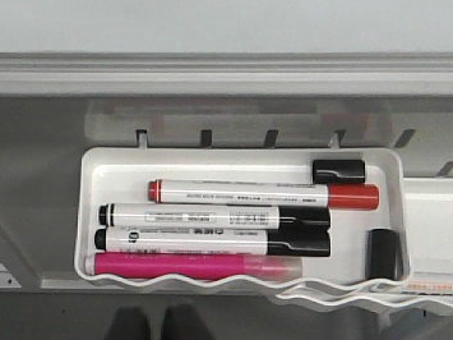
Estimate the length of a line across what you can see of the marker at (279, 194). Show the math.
Physical size: about 14.4 cm
Endpoints: (148, 191), (378, 197)
Apparent size = sqrt((378 - 148)^2 + (197 - 191)^2) = 230 px
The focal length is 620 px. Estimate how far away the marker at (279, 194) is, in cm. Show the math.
Depth = focal length * physical size / apparent size = 620 * 14.4 / 230 = 38.8 cm
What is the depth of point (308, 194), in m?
0.395
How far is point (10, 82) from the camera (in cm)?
26.7
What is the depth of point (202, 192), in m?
0.397
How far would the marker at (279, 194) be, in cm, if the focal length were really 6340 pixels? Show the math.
Depth = focal length * physical size / apparent size = 6340 * 14.4 / 230 = 396.9 cm
